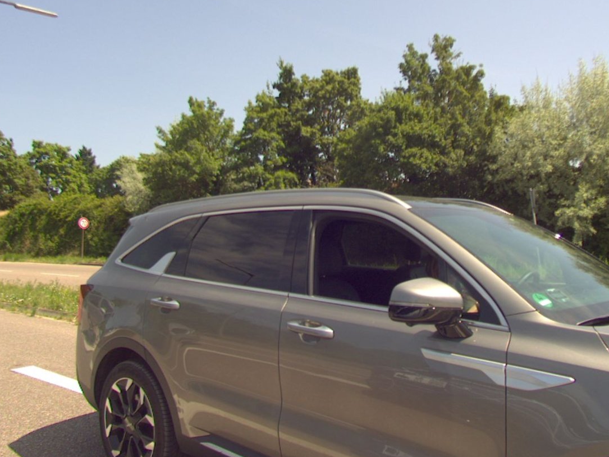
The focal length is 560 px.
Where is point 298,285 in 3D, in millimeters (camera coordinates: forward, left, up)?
(4147, 35, -408)

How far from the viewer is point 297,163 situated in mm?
32322

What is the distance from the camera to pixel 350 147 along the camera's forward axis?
23673 millimetres

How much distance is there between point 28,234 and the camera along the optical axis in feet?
143

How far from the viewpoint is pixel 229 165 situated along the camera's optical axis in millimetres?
32675

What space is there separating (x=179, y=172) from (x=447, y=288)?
28.0m

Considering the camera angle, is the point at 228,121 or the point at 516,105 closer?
the point at 516,105

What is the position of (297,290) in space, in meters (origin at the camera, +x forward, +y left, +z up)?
(3.93, 0.05, -0.42)

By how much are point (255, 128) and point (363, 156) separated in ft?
26.9

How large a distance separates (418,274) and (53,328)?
25.8ft

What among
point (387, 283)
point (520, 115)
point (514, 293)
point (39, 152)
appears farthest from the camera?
point (39, 152)

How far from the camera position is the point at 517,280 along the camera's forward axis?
345cm

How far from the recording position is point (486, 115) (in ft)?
76.6

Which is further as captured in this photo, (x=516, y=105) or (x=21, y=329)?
(x=516, y=105)

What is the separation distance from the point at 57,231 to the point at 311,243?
138 feet

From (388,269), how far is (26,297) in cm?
1032

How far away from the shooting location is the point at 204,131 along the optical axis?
3032 cm

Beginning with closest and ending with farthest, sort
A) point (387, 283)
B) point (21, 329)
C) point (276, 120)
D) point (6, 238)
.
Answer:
point (387, 283) < point (21, 329) < point (276, 120) < point (6, 238)

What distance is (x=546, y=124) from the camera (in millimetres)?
21389

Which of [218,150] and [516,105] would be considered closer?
[516,105]

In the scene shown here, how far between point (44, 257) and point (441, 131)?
30015mm

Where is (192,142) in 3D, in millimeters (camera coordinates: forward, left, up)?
(28941, 5715, 4282)

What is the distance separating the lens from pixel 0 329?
951 centimetres
